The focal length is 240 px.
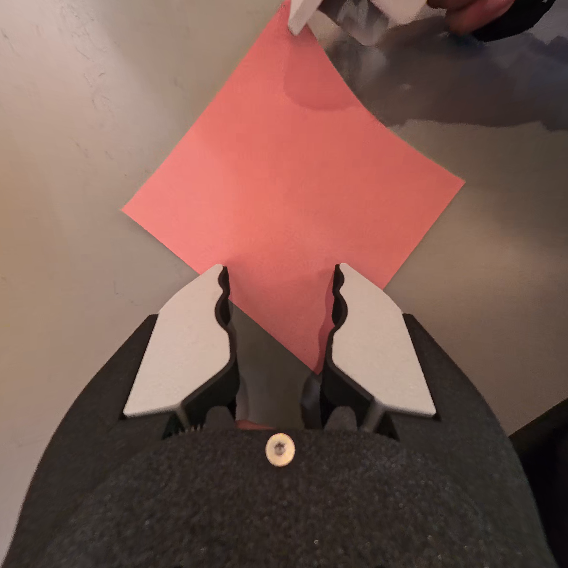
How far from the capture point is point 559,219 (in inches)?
5.92

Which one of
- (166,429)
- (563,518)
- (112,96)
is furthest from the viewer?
(112,96)

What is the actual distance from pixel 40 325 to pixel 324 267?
171mm

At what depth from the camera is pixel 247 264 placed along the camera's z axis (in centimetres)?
14.6

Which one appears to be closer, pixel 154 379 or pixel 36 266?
pixel 154 379

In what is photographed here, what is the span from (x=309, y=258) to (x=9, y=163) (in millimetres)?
207

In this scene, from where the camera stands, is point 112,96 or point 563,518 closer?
point 563,518

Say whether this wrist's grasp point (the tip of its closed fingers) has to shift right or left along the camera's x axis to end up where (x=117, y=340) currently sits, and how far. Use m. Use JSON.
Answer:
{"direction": "left", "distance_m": 0.096}

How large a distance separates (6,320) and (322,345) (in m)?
0.186

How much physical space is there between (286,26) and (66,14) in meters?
0.165

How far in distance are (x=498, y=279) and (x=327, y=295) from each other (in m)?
0.105

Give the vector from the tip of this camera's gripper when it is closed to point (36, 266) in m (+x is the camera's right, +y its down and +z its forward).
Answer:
(-0.150, -0.001, 0.002)

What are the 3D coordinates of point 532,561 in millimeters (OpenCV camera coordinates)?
(41, 45, 39)

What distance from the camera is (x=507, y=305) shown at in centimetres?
14.1

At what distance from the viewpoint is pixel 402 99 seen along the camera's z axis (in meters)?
0.165

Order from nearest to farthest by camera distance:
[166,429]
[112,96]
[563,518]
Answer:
1. [166,429]
2. [563,518]
3. [112,96]

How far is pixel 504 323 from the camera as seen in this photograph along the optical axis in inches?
5.50

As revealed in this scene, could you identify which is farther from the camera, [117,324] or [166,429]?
[117,324]

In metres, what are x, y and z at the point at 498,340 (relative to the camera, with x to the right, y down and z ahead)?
(0.125, 0.033, 0.138)

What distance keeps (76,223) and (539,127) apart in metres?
0.311

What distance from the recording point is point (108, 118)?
0.163 meters

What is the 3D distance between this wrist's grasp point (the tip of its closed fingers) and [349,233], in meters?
0.048

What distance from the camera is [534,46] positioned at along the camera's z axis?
0.565ft

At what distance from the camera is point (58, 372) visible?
0.443 feet

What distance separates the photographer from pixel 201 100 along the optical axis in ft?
0.543

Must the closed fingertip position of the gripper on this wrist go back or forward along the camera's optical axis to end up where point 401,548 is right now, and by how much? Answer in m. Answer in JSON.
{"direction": "back", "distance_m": 0.106}

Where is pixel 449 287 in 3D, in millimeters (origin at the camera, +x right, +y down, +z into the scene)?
(100, 2, 144)
